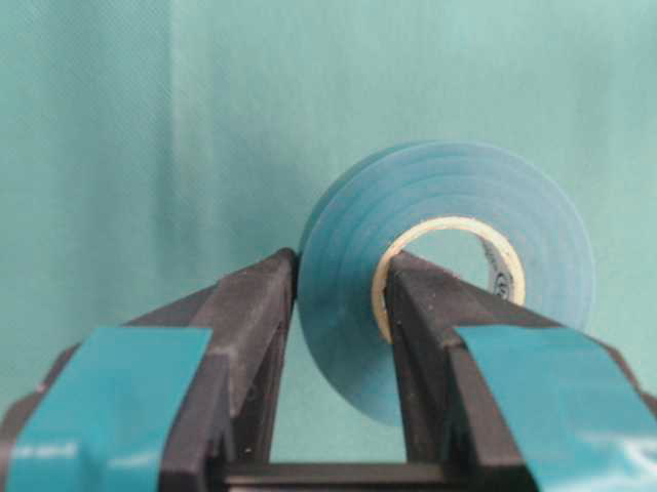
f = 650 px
### Who's farther from the camera here, the spot at pixel (256, 250) or the spot at pixel (185, 397)?
The spot at pixel (256, 250)

### does the spot at pixel (621, 214) exceed 0.5 m in distance from the camera
No

### the depth at the spot at pixel (31, 82), in m?
About 0.211 m

### Distance of the spot at pixel (186, 24) relative to the spot at pixel (621, 214), in m?
About 0.177 m

### In this picture, how far from the camera is the spot at pixel (186, 24), in m?
About 0.220 m

### Measured from the camera, is the spot at pixel (366, 92) farther than the spot at pixel (162, 373)?
Yes

